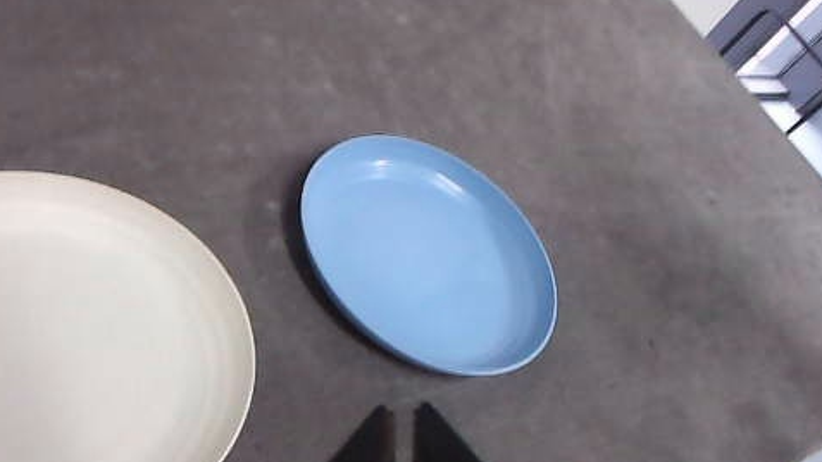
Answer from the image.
The range from the camera to the white plate @ (21, 352) is 38.4 centimetres.
The arm's lateral step to align the jaws with the white plate @ (21, 352) is 18.9 centimetres left.
For the fingertips to be even with the blue plate @ (428, 252), the arm must advance 41.4 centimetres.
The blue plate @ (428, 252) lies to the gripper's right.
